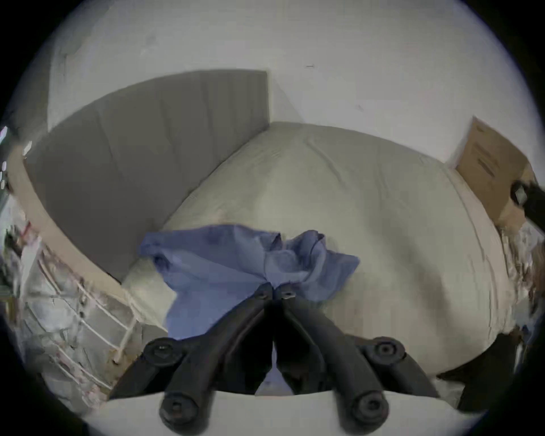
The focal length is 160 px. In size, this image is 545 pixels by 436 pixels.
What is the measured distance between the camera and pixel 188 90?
0.30 meters

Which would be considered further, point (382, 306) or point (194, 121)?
point (194, 121)

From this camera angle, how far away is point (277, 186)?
455mm

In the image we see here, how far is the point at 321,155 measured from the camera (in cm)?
59.1

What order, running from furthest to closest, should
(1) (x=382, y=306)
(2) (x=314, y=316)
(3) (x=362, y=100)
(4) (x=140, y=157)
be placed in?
(3) (x=362, y=100) → (4) (x=140, y=157) → (1) (x=382, y=306) → (2) (x=314, y=316)

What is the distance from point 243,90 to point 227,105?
15.2 centimetres

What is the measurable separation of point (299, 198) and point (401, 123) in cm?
97.7

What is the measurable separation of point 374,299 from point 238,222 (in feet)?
1.05

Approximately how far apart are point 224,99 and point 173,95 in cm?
23.4

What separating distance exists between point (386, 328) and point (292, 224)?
0.924 ft

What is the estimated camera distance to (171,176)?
35.9 cm

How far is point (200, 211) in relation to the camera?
399 millimetres

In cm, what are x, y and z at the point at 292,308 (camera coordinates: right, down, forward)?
(1.0, 4.8, 7.7)

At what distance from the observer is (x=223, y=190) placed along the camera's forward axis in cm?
45.6

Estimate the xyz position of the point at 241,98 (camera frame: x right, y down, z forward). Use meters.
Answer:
(-0.132, -0.504, 0.549)

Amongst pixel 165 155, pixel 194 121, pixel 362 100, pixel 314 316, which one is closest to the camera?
pixel 314 316

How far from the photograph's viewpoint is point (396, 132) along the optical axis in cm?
74.8

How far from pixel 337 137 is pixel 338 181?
448 mm

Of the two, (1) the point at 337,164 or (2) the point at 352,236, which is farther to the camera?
(1) the point at 337,164

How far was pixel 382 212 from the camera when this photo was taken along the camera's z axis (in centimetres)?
36.6

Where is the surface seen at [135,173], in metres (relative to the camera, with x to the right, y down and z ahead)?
(-0.294, -0.099, 0.255)

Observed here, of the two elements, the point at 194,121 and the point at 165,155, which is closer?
the point at 165,155

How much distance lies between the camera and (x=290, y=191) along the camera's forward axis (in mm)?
435
